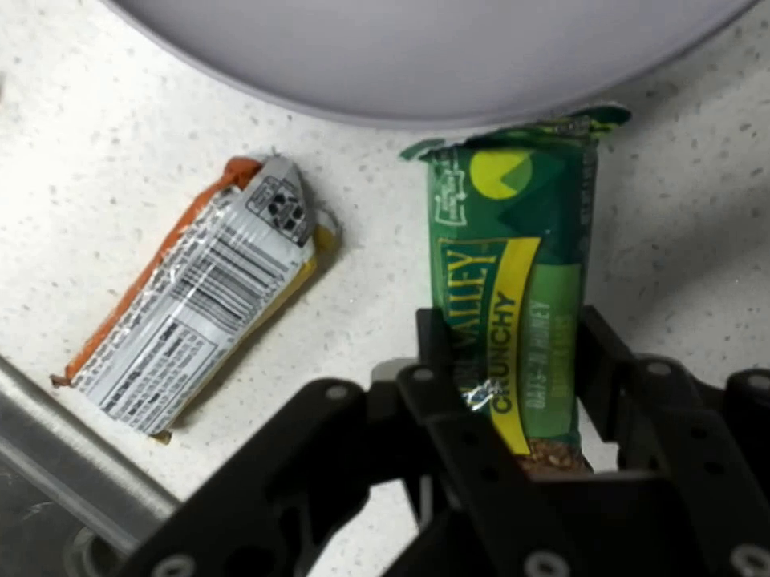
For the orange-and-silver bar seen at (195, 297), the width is 3.9 centimetres.
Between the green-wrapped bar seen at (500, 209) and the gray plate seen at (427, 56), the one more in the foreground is the green-wrapped bar.
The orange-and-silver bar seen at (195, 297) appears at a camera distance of 18.8 centimetres.
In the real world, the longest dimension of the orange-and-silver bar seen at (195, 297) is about 10.7 centimetres.
